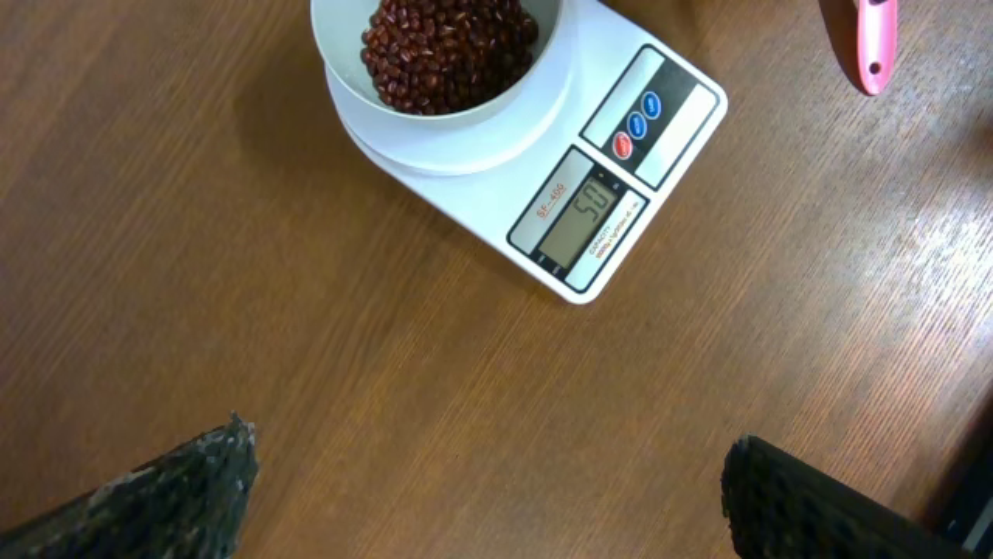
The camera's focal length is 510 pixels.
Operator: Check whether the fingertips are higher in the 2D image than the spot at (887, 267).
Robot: No.
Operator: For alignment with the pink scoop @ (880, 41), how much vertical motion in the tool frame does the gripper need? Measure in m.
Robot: Aligning the fingers with the pink scoop @ (880, 41), as seen in the wrist camera, takes a vertical move of 0.070m up.
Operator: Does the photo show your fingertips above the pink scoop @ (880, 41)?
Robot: No.
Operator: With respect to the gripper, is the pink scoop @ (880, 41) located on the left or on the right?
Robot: Relative to my fingers, the pink scoop @ (880, 41) is on my right.
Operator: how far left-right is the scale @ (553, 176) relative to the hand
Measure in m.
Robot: Taken left-right from the claw, the scale @ (553, 176) is located 0.032m to the right.
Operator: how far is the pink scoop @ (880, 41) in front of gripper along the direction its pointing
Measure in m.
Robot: The along-axis distance from the fingertips to the pink scoop @ (880, 41) works out to 0.266m.
